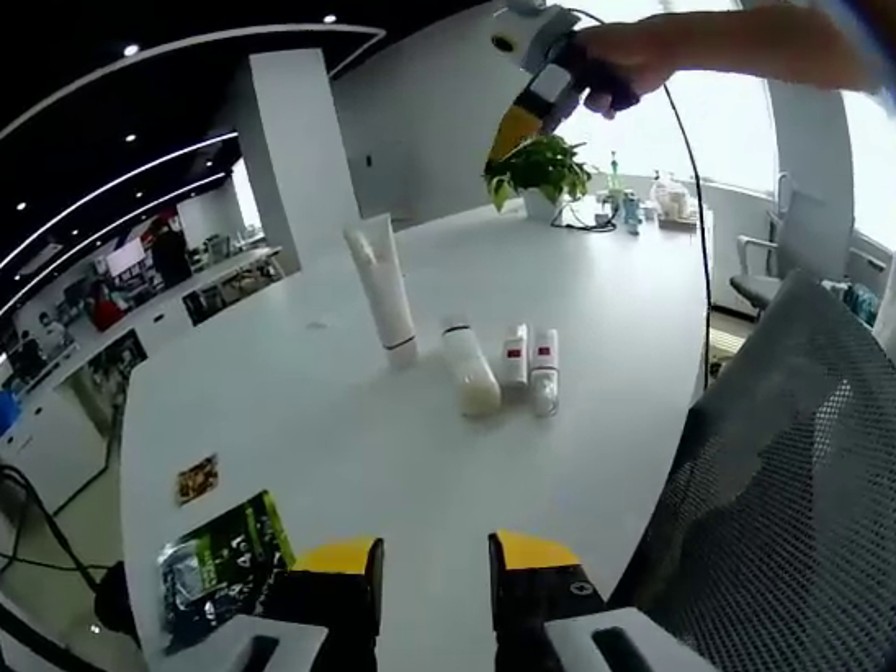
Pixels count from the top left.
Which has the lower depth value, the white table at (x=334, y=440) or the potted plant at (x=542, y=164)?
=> The white table
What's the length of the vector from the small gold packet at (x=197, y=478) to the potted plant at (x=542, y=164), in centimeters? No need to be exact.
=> Approx. 121cm
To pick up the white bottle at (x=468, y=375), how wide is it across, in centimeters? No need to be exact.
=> Approx. 4cm
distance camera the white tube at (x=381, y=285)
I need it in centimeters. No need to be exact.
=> Approx. 38cm
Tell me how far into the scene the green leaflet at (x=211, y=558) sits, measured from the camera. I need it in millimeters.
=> Approx. 229mm
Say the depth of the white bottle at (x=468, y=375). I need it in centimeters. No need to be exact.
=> Approx. 33cm
